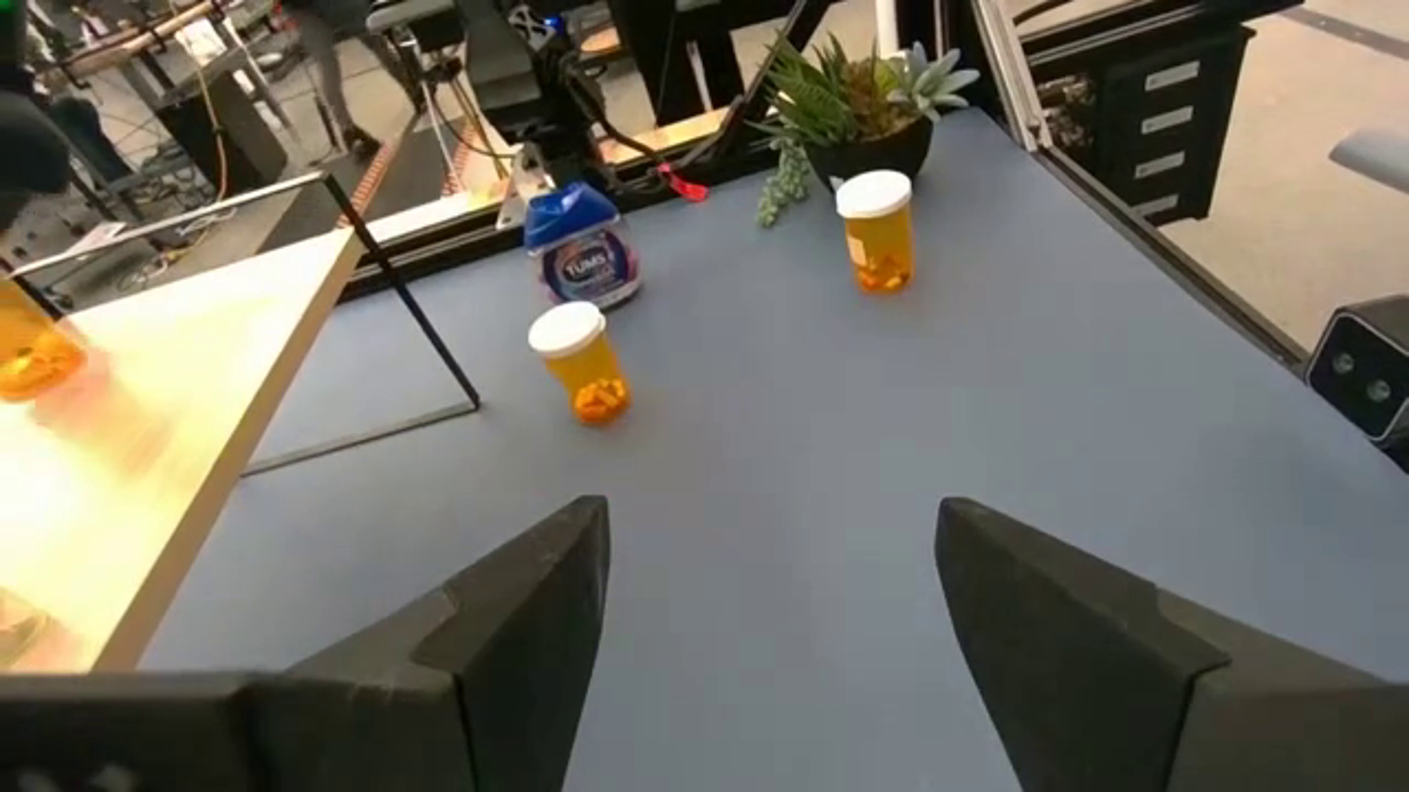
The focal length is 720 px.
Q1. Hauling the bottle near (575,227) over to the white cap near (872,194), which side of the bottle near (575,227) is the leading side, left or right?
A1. Right

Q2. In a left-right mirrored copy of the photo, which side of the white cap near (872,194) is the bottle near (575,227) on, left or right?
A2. Right

